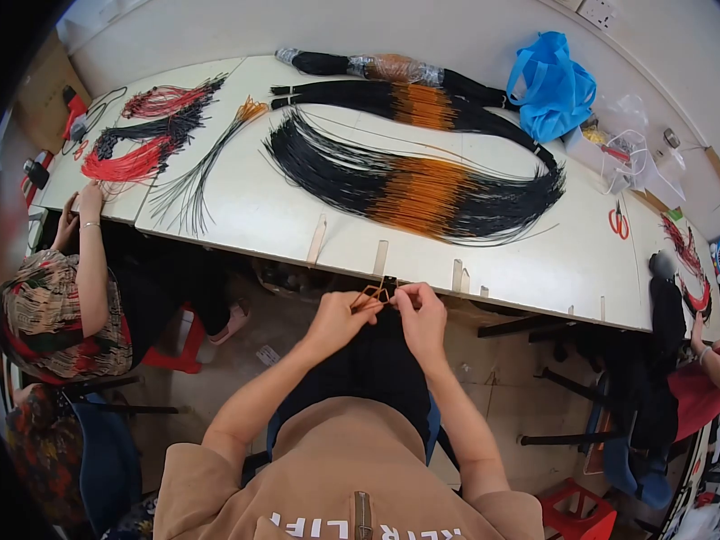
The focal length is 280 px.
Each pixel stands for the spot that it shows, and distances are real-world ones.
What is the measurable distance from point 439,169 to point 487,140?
0.169m

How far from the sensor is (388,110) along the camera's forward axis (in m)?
0.512

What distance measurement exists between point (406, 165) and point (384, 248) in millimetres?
170

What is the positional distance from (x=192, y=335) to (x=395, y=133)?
1.045m

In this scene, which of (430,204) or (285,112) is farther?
(285,112)

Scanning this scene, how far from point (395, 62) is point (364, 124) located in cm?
19.5

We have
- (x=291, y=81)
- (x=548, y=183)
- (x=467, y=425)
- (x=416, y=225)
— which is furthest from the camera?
(x=291, y=81)

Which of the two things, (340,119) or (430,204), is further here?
(340,119)

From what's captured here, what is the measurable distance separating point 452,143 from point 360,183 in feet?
0.745

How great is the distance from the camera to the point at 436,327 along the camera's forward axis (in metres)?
0.357

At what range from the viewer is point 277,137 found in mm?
497

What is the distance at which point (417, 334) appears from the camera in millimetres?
358

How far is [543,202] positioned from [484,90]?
0.336m

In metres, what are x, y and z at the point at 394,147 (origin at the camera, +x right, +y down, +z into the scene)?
(0.062, -0.240, 0.499)

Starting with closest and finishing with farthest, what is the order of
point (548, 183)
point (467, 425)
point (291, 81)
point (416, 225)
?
1. point (467, 425)
2. point (416, 225)
3. point (548, 183)
4. point (291, 81)

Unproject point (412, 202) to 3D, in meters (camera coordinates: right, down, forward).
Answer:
(0.086, -0.113, 0.443)

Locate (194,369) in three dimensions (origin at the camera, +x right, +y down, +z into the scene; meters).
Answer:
(-0.773, 0.434, 1.039)

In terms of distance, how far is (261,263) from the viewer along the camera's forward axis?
881 millimetres

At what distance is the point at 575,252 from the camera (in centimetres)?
44.3

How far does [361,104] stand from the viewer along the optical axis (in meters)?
0.511

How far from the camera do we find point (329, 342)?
1.159ft

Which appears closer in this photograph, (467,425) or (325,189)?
(467,425)

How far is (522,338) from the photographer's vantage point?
1.129m
